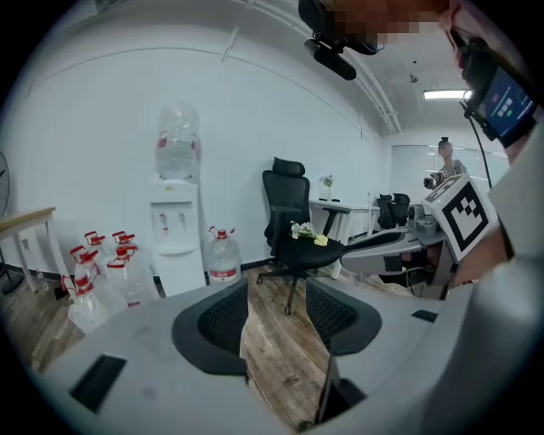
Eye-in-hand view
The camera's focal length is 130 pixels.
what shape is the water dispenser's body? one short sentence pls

It's a tall, upright rectangular box.

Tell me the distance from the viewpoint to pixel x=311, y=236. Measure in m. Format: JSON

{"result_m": 1.035}

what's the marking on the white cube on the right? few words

black and white square fiducial marker

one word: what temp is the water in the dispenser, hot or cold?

Unknown

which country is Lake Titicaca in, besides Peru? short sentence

Lake Titicaca is also in Bolivia.

